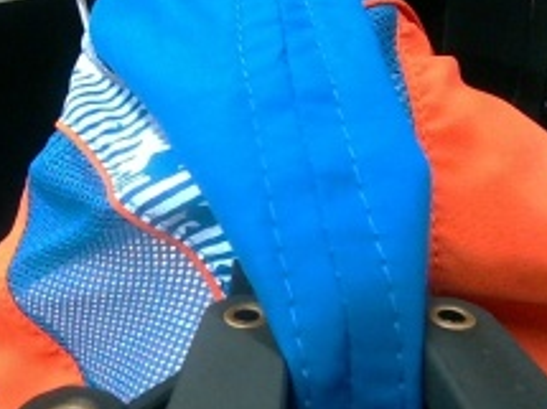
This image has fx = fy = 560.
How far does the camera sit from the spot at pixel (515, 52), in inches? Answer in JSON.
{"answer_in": 60.5}
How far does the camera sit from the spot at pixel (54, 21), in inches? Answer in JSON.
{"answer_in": 49.3}
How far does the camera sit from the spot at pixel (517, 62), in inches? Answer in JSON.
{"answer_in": 60.7}
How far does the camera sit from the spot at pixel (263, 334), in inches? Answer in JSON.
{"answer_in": 2.9}
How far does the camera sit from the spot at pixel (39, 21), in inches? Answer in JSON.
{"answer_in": 48.6}
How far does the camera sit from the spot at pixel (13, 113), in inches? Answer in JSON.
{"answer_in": 51.7}
